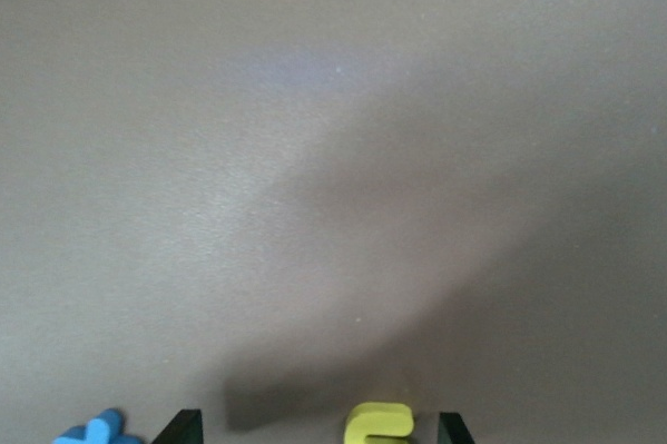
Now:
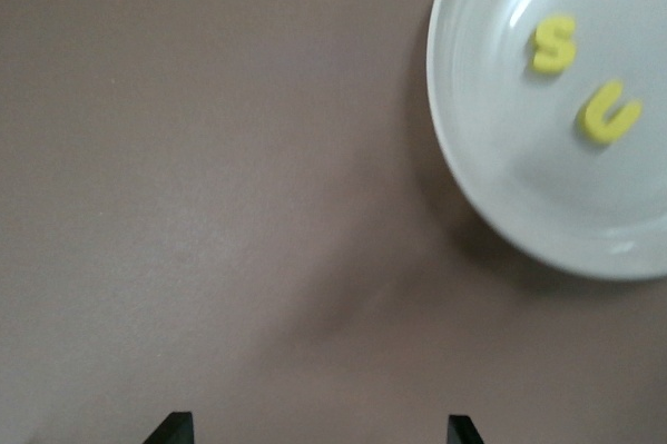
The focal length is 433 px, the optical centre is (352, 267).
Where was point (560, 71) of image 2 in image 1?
out of view
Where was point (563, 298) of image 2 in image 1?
out of view
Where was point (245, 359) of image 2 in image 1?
[490, 356]
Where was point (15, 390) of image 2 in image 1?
[118, 320]
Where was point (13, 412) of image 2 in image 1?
[108, 352]
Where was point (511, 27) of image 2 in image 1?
out of view
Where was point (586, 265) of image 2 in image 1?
out of view
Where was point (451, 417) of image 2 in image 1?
on the gripper
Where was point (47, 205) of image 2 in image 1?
[252, 36]
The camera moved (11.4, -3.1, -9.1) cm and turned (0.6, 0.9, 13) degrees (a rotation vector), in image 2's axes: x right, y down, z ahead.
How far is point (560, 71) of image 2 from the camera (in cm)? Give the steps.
Same point in image 1: out of view, so can't triangulate
Depth ≈ 20.9 cm
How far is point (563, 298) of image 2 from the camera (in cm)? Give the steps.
Same point in image 1: out of view, so can't triangulate
Depth ≈ 23.6 cm
